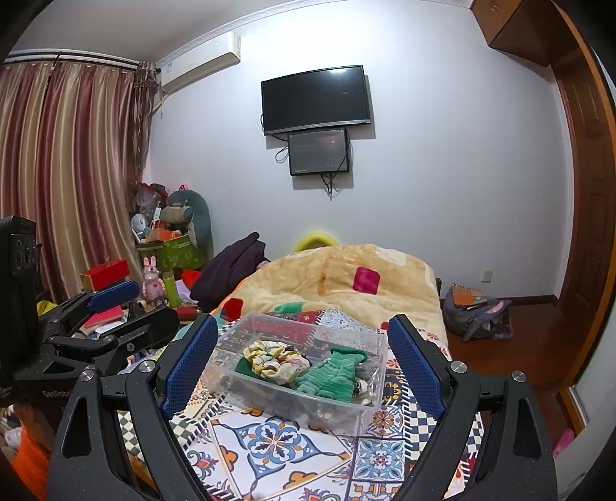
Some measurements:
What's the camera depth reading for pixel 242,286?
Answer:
Roughly 88.5 cm
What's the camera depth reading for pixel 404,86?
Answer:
Roughly 117.2 cm
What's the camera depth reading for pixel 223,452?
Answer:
Roughly 21.5 cm
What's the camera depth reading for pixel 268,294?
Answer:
Roughly 82.6 cm
